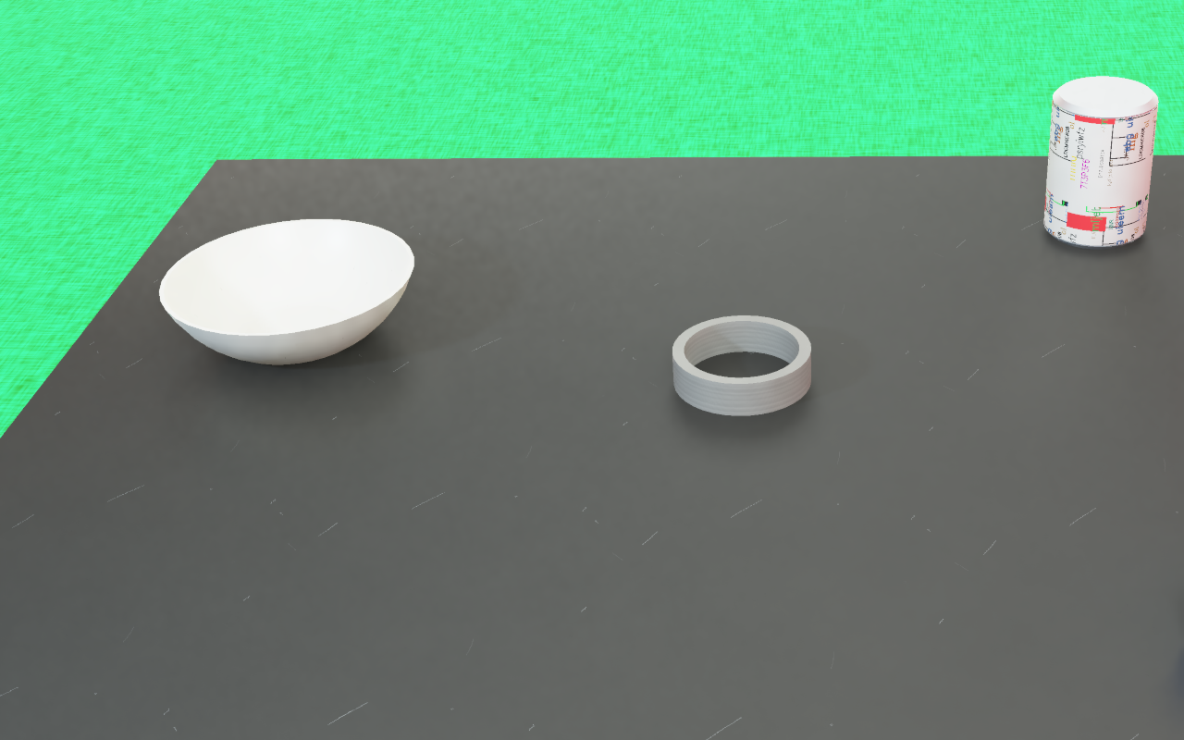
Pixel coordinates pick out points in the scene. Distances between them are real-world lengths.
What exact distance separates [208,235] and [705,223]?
1.314 ft

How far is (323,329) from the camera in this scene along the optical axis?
3.897 ft

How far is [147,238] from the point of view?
3370 mm

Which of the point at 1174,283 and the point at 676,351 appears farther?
the point at 1174,283

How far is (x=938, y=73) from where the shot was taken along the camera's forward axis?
3842mm

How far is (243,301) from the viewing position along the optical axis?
1.309m

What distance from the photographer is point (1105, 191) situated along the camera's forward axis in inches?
50.82

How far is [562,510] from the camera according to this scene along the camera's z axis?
1.069m

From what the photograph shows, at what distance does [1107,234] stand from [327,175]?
2.126ft

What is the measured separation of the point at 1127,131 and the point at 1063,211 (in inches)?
3.06

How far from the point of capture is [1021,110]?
3636mm

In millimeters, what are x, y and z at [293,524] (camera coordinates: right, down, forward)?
(-180, 93, 1074)

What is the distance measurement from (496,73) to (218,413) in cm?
290.5

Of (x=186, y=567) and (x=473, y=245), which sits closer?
(x=186, y=567)

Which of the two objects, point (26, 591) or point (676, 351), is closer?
point (26, 591)

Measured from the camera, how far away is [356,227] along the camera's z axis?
1322 mm

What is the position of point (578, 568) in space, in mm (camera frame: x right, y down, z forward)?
(-8, 113, 1018)
